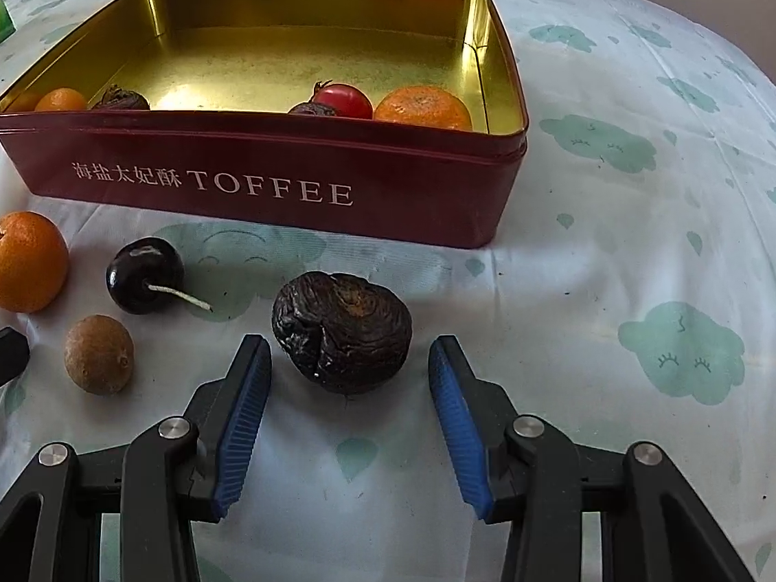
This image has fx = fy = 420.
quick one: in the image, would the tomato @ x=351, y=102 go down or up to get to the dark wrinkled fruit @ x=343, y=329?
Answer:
Down.
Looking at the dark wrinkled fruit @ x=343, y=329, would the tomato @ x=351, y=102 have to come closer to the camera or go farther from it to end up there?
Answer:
Closer.
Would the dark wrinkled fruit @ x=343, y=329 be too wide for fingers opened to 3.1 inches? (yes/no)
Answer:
No.
